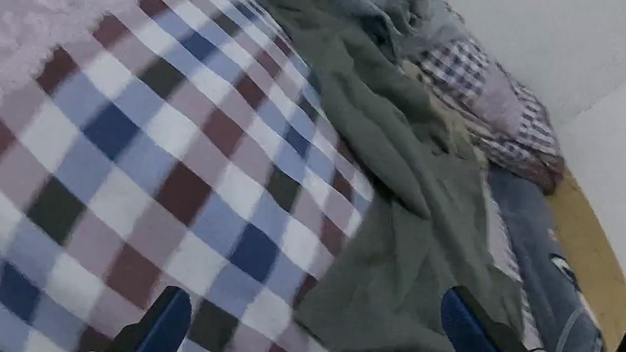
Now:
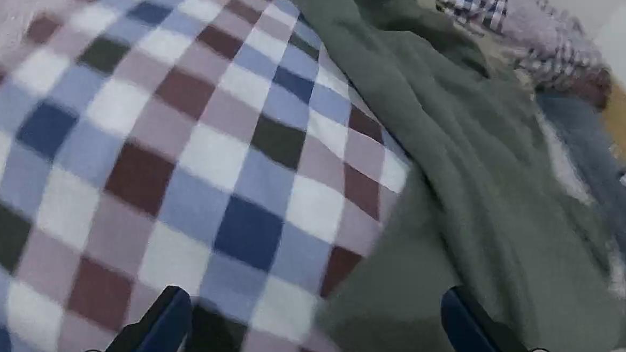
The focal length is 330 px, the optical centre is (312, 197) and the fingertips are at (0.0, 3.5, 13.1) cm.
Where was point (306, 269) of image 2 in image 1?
[288, 287]
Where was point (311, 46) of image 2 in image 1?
[313, 108]
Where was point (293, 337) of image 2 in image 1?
[270, 336]
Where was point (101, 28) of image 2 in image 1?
[158, 50]
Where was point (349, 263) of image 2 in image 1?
[315, 288]
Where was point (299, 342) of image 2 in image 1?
[274, 340]
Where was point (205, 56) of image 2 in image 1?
[238, 103]
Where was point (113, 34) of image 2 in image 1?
[168, 59]
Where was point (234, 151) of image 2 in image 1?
[253, 190]
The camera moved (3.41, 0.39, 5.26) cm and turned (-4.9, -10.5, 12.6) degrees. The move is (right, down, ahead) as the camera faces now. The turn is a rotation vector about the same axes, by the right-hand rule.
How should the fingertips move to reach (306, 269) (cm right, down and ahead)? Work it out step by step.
In image 1: (288, 287)
Lens distortion: small
Corrected for the turn = (288, 287) rotated by (4.9, 10.5, -12.6) degrees = (365, 254)
Disparity in x = 365 - 306 = 59 px
Pixels from centre = 365 - 312 = 53 px
Depth = (focal length * move right - pixels from centre * move ahead) / disparity = (330 * 3.41 - 53 * 5.26) / 59 = (1125.3 - 278.78) / 59 = 846.52 / 59 = 14.3 cm
Right of the camera = (x - centre x) * depth / focal length = (306 - 312) * 14.3 / 330 = -0.3 cm
Down from the camera = (y - centre y) * depth / focal length = (269 - 197) * 14.3 / 330 = 3.1 cm
From the fingertips = (right, down, depth) - fingertips = (-0.3, 3.1, 14.3) - (0.0, 3.5, 13.1) = (-0.3, -0.4, 1.2) cm
Between the fingers? maybe
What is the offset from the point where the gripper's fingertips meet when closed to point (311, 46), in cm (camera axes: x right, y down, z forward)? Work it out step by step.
In image 1: (313, 108)
Lens distortion: small
Corrected for the turn = (313, 108) rotated by (4.9, 10.5, -12.6) degrees = (351, 71)
Disparity in x = 351 - 311 = 40 px
Pixels from centre = 351 - 312 = 39 px
Depth = (focal length * move right - pixels from centre * move ahead) / disparity = (330 * 3.41 - 39 * 5.26) / 40 = (1125.3 - 205.14) / 40 = 920.16 / 40 = 23.0 cm
Right of the camera ~ -0.1 cm
Down from the camera ~ -11.5 cm
From the fingertips = (right, down, depth) - fingertips = (-0.1, -11.5, 23.0) - (0.0, 3.5, 13.1) = (-0.1, -15.0, 9.9) cm
Between the fingers? no
